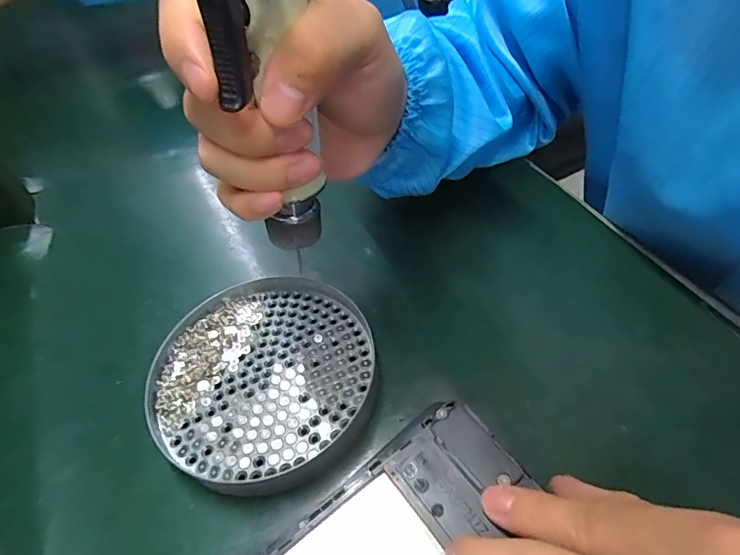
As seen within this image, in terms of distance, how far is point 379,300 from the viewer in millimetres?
284

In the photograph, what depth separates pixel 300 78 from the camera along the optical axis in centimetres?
15.7

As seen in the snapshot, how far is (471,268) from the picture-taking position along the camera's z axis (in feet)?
0.97

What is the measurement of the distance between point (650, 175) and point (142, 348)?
11.73 inches

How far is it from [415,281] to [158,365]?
0.15 metres

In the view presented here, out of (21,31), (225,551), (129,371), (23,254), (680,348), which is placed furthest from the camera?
(21,31)

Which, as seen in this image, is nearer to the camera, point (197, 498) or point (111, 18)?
point (197, 498)

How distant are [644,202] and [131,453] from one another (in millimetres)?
299

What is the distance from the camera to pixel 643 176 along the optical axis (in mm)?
248

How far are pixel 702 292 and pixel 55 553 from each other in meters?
0.34

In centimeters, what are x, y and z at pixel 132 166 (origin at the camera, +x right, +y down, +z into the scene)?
(-21.1, -9.8, 42.3)

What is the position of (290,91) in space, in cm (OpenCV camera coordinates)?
(-2.7, -6.3, 16.0)

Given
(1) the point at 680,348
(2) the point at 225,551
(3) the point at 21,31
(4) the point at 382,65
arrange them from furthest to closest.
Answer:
(3) the point at 21,31 → (1) the point at 680,348 → (2) the point at 225,551 → (4) the point at 382,65

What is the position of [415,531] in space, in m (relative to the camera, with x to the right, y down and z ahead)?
(0.017, 0.096, 0.181)

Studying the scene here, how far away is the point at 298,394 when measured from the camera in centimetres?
23.9

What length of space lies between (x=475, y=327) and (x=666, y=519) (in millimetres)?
140

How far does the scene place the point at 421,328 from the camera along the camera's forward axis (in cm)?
27.0

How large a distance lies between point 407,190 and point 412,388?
12.4 centimetres

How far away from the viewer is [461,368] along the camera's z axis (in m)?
0.25

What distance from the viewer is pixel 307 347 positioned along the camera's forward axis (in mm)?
257

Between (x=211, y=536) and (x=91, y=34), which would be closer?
(x=211, y=536)

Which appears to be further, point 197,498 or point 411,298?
point 411,298

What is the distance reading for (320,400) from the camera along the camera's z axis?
0.23 m
